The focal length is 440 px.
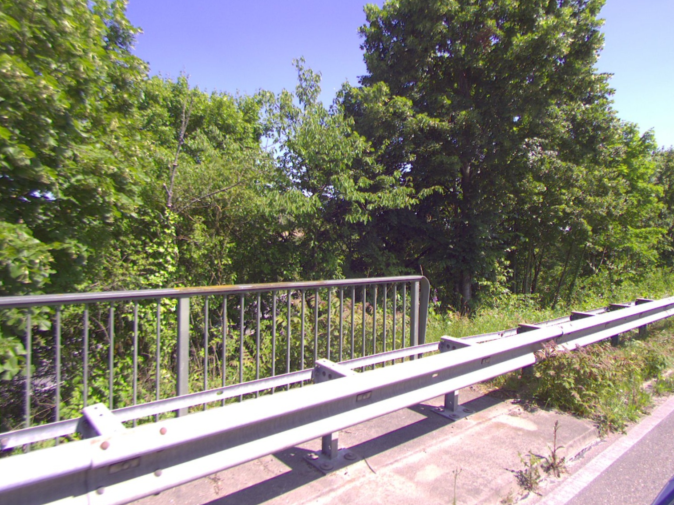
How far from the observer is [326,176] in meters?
8.05

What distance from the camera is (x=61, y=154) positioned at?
4.26m

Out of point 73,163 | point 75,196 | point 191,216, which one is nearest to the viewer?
point 73,163

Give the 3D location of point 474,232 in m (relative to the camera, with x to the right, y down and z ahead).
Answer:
(3.27, -0.46, 10.50)

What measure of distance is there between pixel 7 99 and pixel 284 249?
18.9 ft

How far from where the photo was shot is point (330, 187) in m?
8.14

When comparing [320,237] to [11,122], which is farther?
[320,237]

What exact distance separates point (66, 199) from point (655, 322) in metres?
8.48

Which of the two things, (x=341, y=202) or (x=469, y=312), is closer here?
(x=341, y=202)

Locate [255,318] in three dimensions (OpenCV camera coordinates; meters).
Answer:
(-1.97, 1.52, 10.73)

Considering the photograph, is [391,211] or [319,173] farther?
[391,211]

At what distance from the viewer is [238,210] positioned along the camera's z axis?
25.1 feet

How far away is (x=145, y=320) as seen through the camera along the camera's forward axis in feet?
19.5

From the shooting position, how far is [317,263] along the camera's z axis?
941cm

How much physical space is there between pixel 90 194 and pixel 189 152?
21.6 ft

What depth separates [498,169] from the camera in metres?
11.9

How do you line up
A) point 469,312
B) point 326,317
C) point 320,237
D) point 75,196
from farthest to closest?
point 469,312 > point 320,237 > point 326,317 > point 75,196

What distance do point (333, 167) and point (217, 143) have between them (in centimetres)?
417

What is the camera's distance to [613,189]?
13.2 m

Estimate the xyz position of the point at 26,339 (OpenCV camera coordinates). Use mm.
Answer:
(-6050, 1629, 8740)

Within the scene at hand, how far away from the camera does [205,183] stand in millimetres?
6519

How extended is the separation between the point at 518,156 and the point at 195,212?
6.59 m

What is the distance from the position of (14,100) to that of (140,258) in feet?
8.86
